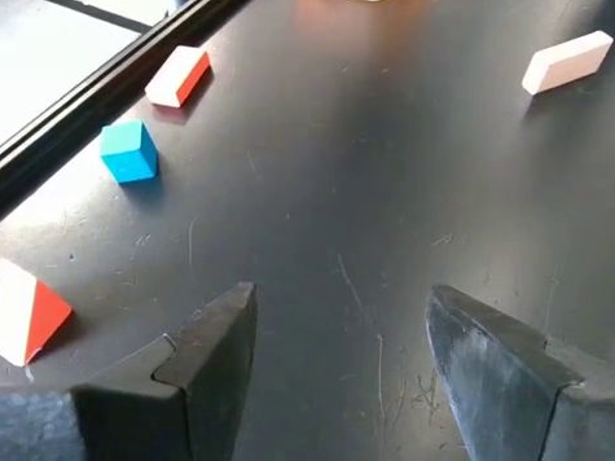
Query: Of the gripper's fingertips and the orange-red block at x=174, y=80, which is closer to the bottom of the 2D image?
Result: the gripper's fingertips
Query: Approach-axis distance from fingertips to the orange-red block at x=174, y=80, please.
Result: 271 mm
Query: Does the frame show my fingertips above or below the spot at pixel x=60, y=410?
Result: above
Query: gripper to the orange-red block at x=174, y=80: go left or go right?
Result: left
